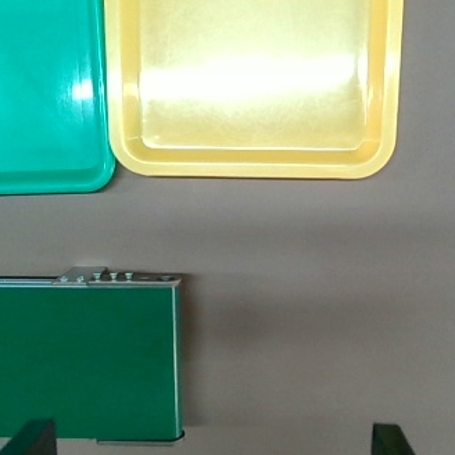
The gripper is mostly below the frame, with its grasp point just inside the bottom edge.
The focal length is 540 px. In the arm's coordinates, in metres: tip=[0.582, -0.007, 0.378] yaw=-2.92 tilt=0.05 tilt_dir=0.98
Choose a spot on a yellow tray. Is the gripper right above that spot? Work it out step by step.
Yellow tray: pixel (255, 15)
Where the gripper would land: (252, 244)
Offset right in the image ≈ 0.006 m
Offset up in the image ≈ 0.218 m
Image right, in the arm's axes = (cos(yaw), sin(yaw)) = (cos(-2.92), sin(-2.92)) = (-0.976, -0.220)
Image up, in the arm's axes = (-sin(yaw), cos(yaw)) = (0.220, -0.976)
Move = offset right × image right + offset up × image up = 0.006 × (-0.976, -0.220) + 0.218 × (0.220, -0.976) = (0.042, -0.214) m
New position = tip + move = (0.582, -0.007) + (0.042, -0.214) = (0.624, -0.221) m
Length of the move = √(0.042² + (-0.214)²) = 0.218 m
Lined up (within 0.02 m)? 0.218 ≥ 0.02, so no
